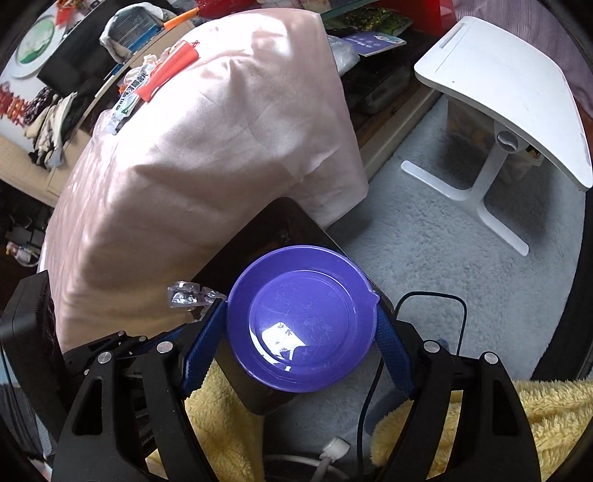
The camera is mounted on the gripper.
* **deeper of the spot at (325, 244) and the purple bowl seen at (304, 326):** the spot at (325, 244)
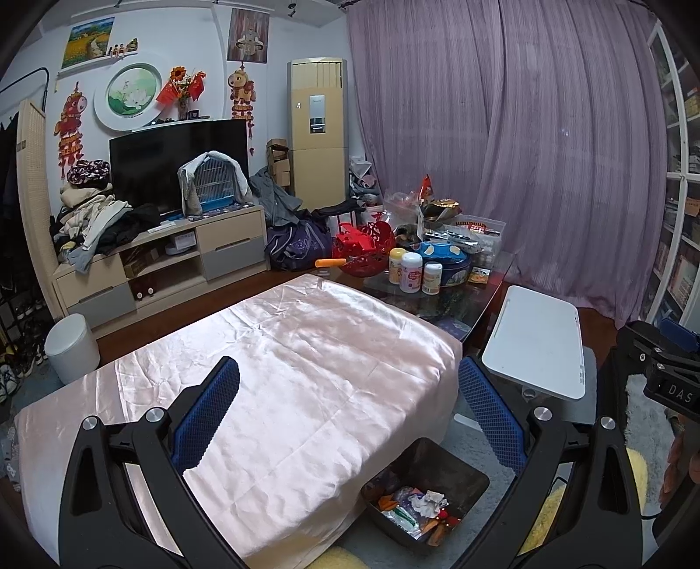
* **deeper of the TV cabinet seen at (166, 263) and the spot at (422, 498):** the TV cabinet seen at (166, 263)
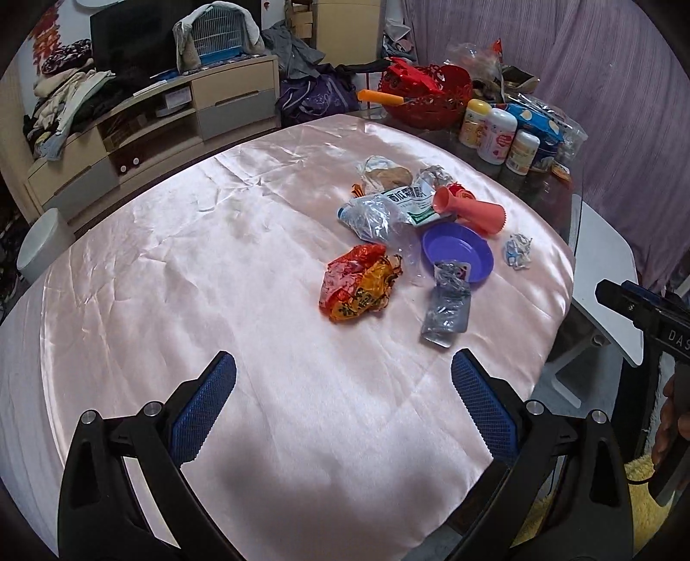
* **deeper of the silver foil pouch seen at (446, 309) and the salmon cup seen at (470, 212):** the salmon cup
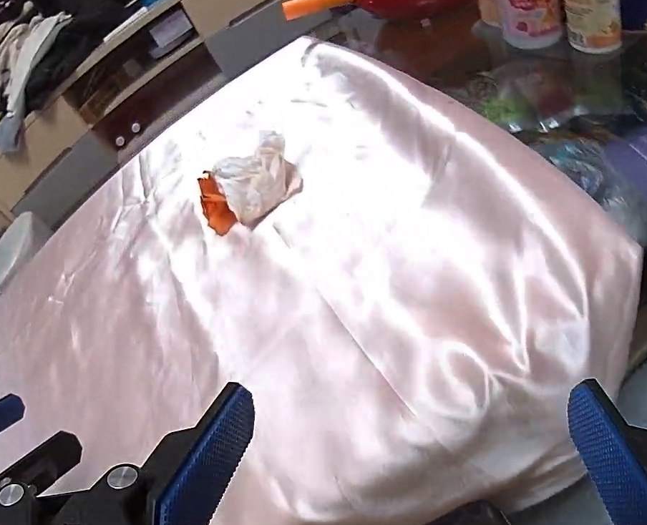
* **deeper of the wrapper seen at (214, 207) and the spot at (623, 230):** the wrapper seen at (214, 207)
